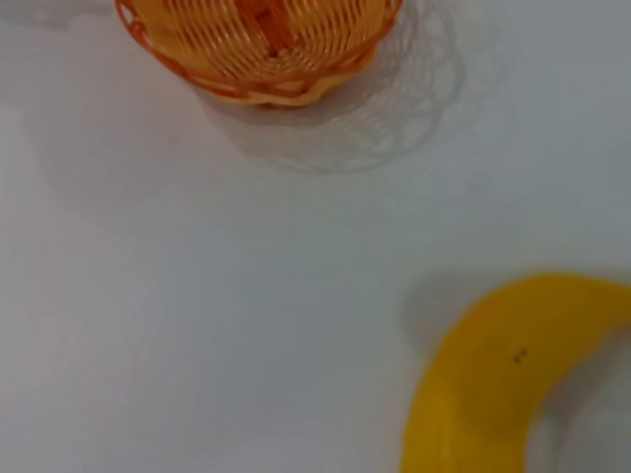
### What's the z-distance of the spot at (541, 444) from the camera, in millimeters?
198 millimeters

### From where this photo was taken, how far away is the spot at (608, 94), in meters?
0.257 meters

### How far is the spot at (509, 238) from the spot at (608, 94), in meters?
0.083 meters

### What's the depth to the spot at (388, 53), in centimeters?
27.6 centimeters

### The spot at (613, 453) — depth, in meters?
0.196 meters

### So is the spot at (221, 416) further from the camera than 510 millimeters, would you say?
no

